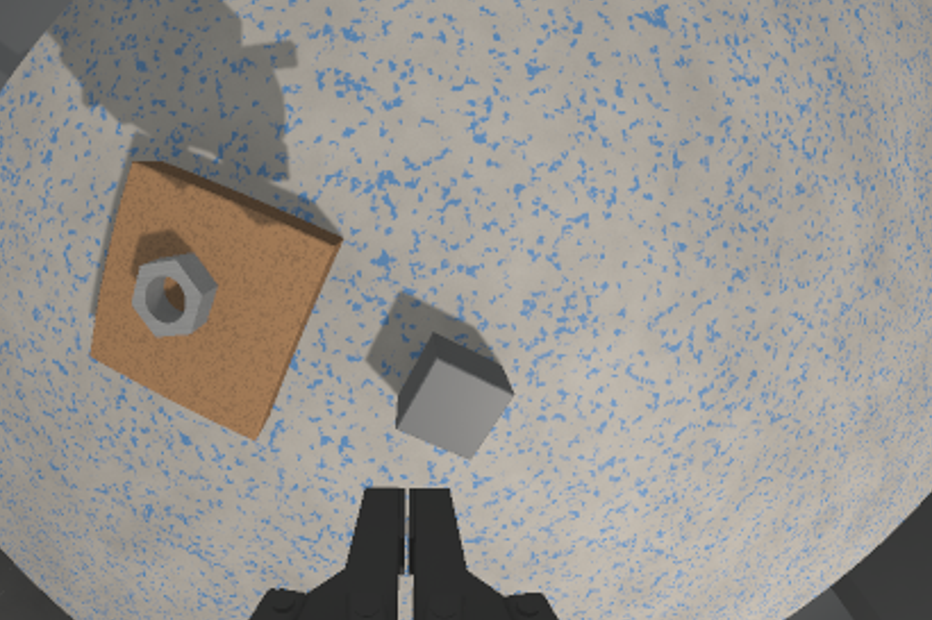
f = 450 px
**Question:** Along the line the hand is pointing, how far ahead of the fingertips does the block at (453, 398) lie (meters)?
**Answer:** Approximately 0.090 meters.

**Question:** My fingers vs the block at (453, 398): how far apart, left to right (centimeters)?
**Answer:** Right: 1.9 centimeters.

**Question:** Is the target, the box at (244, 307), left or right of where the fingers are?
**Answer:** Left.

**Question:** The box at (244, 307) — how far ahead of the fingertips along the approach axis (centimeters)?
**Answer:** Approximately 9.9 centimeters.

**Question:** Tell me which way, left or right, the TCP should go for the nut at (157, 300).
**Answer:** Left.

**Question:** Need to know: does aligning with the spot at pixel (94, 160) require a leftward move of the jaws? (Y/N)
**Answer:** Y.

